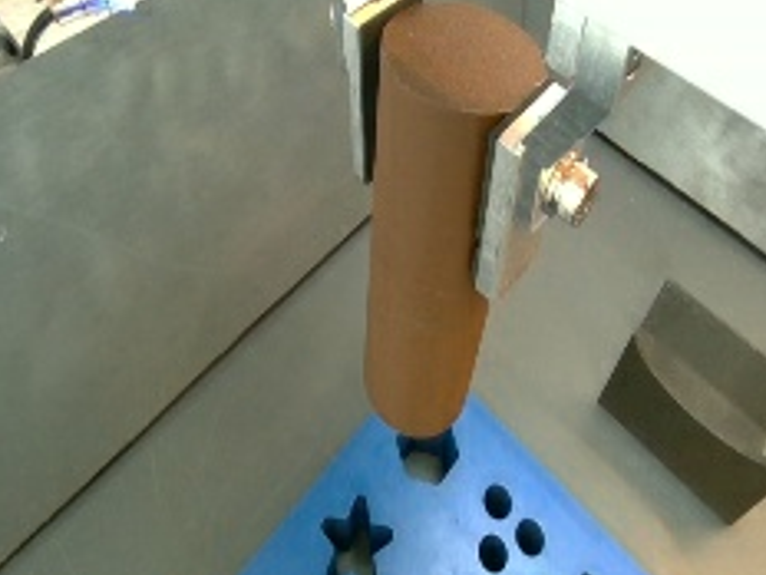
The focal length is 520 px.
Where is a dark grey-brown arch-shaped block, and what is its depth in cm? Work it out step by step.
Position in the image: (655, 381)
Opposite edges: (662, 461), (753, 348)
Span in the image = √((753 - 662)² + (461 - 348)²) = 145 px
Physical span ≈ 11.2 cm
Depth = focal length · physical span / span in the image = 520 · 11.2 / 145 = 40.2 cm
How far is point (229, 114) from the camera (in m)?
0.428
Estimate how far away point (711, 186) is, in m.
0.542
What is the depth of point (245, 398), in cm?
42.6
